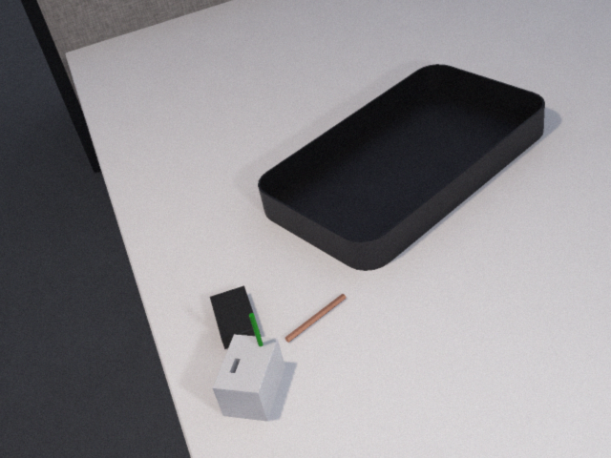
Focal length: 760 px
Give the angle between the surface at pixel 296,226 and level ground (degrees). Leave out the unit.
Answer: 90
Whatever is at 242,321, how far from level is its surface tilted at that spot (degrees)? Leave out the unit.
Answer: 0
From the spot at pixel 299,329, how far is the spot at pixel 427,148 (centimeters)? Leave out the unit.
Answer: 33
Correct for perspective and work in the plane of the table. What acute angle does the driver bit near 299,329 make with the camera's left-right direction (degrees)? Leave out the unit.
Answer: 41
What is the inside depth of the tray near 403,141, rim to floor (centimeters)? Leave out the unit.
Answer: 4
